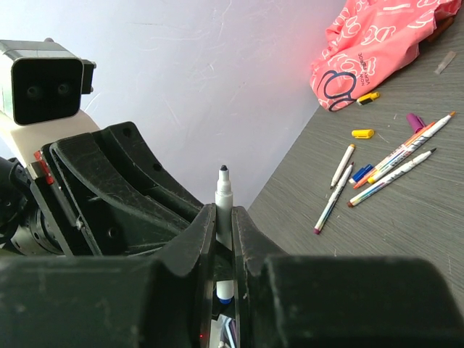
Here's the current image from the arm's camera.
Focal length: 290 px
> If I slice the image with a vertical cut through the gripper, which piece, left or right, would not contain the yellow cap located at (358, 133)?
Left.
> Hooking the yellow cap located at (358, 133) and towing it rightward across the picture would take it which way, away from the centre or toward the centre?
Away from the centre.
